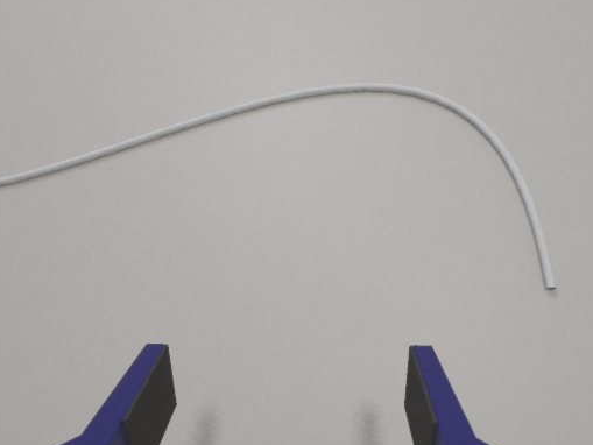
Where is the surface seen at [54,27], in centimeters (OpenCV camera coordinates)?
(-21.7, -17.5, 41.1)

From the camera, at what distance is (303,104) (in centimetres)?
32.8

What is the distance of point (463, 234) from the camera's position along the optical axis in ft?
0.868

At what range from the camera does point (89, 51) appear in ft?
1.279

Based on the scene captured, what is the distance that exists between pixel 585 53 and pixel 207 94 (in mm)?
278

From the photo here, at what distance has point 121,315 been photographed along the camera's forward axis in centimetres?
28.0

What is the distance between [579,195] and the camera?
0.262 meters

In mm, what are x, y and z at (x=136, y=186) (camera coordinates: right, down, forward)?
(-114, -25, 321)

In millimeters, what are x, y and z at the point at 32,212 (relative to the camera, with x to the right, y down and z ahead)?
(-190, -7, 326)

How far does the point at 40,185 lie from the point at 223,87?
0.154m

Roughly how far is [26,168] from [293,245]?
0.220 m

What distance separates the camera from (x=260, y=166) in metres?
0.311

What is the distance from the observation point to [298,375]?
246 millimetres

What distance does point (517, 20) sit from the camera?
328 millimetres

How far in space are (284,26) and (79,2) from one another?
0.202m

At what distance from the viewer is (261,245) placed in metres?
0.284

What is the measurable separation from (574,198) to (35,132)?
0.393 metres

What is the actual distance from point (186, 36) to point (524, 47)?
0.267 meters
